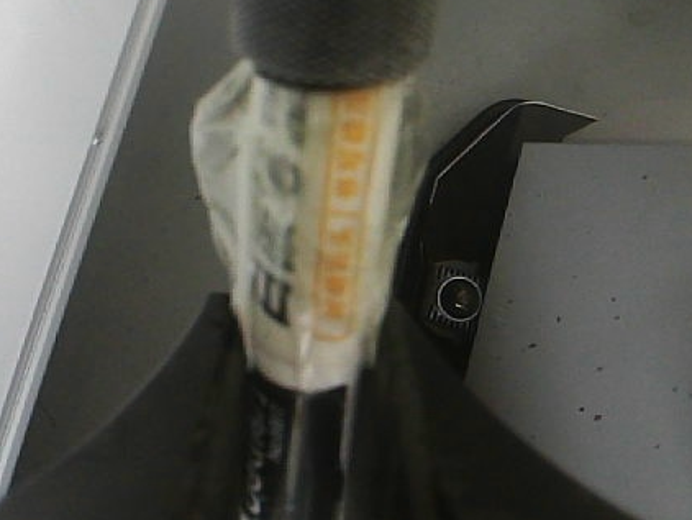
Q1. Camera-to-pixel [281, 210] range (cm)? Leave out the unit.
A1. 8.6

Q2. What's the camera's distance to pixel [107, 66] (cm)? Leave out the unit.
A2. 38.6

Q3. Would you say pixel [684, 71] lies more than 50 cm from where the camera is?
A3. Yes.

